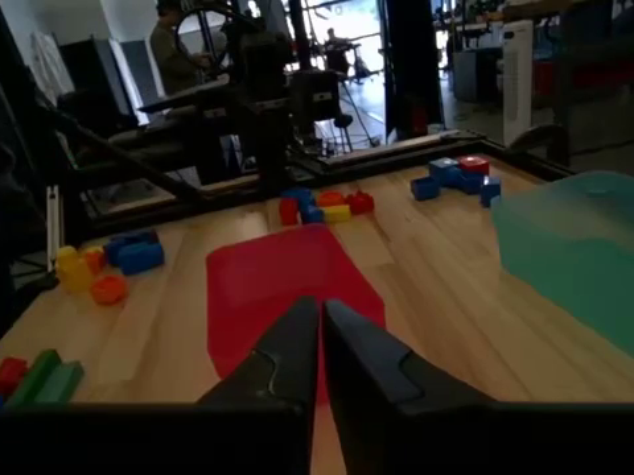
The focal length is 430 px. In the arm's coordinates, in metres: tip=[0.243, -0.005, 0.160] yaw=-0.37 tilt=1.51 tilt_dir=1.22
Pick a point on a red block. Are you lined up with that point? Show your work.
Red block: at (8, 375)
Going straight down, the gripper lands: below the image
Gap right in the image ≈ -0.296 m
Gap up in the image ≈ 0.205 m
Image right, in the arm's axes = (cos(yaw), sin(yaw)) = (cos(-0.37), sin(-0.37)) = (0.932, -0.362)
Image up, in the arm's axes = (-sin(yaw), cos(yaw)) = (0.362, 0.932)
Move = gap right * image right + gap up * image up = -0.296 * (0.932, -0.362) + 0.205 * (0.362, 0.932) = (-0.202, 0.298) m
Goal = tip + move = (0.243, -0.005) + (-0.202, 0.298) = (0.041, 0.293) m
Distance to move = sqrt((-0.202)^2 + 0.298^2) = 0.360 m
Lined up (within 0.02 m)? 0.360 >= 0.02, so no
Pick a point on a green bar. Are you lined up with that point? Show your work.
Green bar: at (46, 362)
Going straight down, the gripper lands: below the image
Gap right in the image ≈ -0.272 m
Gap up in the image ≈ 0.223 m
Image right, in the arm's axes = (cos(yaw), sin(yaw)) = (cos(-0.37), sin(-0.37)) = (0.932, -0.362)
Image up, in the arm's axes = (-sin(yaw), cos(yaw)) = (0.362, 0.932)
Move = gap right * image right + gap up * image up = -0.272 * (0.932, -0.362) + 0.223 * (0.362, 0.932) = (-0.173, 0.306) m
Goal = tip + move = (0.243, -0.005) + (-0.173, 0.306) = (0.070, 0.301) m
Distance to move = sqrt((-0.173)^2 + 0.306^2) = 0.352 m
Lined up (within 0.02 m)? 0.352 >= 0.02, so no
